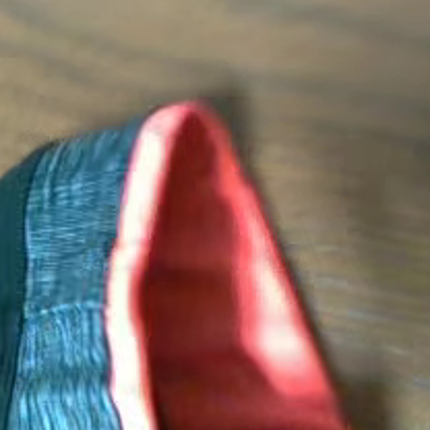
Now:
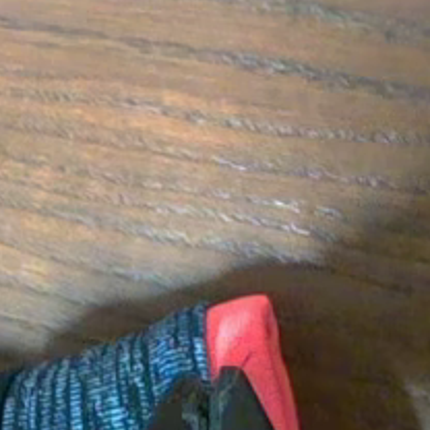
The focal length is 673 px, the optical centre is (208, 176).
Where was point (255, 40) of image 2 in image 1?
[331, 113]
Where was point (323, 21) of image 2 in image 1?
[376, 103]
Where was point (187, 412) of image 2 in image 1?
on the gripper
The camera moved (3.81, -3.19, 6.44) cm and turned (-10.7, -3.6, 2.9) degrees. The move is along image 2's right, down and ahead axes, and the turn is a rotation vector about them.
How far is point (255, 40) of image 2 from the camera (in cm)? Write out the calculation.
In image 1: (331, 113)
Lens distortion: small
Corrected for the turn = (331, 113) rotated by (10.7, 3.6, -2.9) degrees = (374, -27)
Shift in x = 374 - 255 = 119 px
Pixels from centre = 374 - 208 = 166 px
Depth = (focal length × move right - pixels from centre × move ahead) / shift = (673 × 3.81 - 166 × 6.44) / 119 = (2564.13 - 1069.04) / 119 = 1495.09 / 119 = 12.6 cm
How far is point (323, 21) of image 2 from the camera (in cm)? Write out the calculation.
In image 1: (376, 103)
Lens distortion: small
Corrected for the turn = (376, 103) rotated by (10.7, 3.6, -2.9) degrees = (422, -41)
Shift in x = 422 - 323 = 99 px
Pixels from centre = 422 - 208 = 214 px
Depth = (focal length × move right - pixels from centre × move ahead) / shift = (673 × 3.81 - 214 × 6.44) / 99 = (2564.13 - 1378.16) / 99 = 1185.97 / 99 = 12.0 cm
